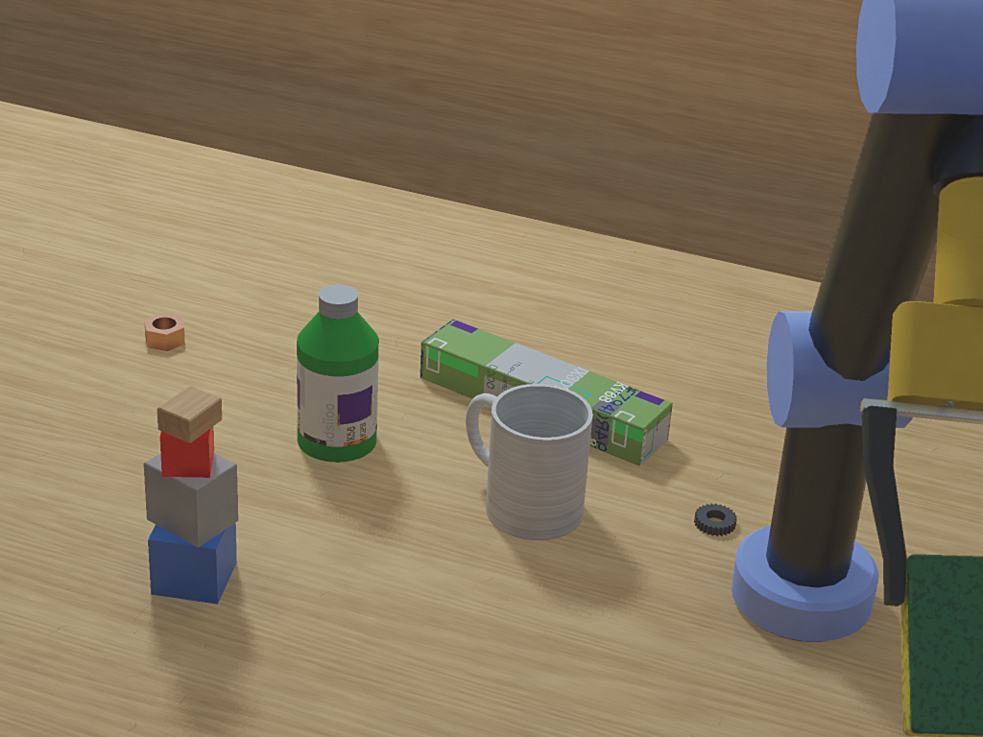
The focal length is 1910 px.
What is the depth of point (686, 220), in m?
2.026
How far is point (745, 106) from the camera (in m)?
1.938
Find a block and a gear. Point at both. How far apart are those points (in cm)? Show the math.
Block: at (189, 414), depth ≈ 127.8 cm
Gear: at (715, 526), depth ≈ 144.1 cm
Offset in the image plane ≈ 38.1 cm
Depth offset = 144.1 − 127.8 = 16.3 cm
Total distance = √(offset in the image plane² + depth offset²) = √(38.1² + 16.3²) = 41.4 cm
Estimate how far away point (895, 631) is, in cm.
135.9
